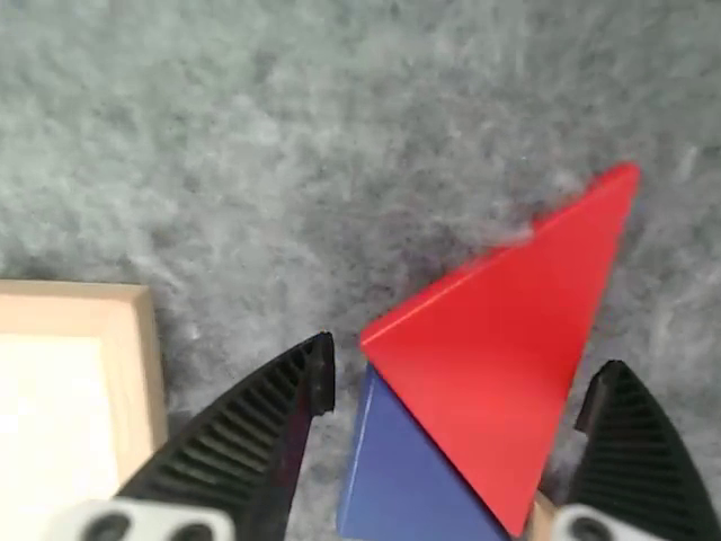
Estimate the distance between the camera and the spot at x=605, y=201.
~11.4cm
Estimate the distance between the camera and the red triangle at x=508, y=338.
~12.3cm
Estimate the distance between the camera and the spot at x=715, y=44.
~10.7cm
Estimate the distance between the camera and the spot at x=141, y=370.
~12.8cm
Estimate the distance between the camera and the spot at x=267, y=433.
~9.6cm
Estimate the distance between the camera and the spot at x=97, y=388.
~13.1cm
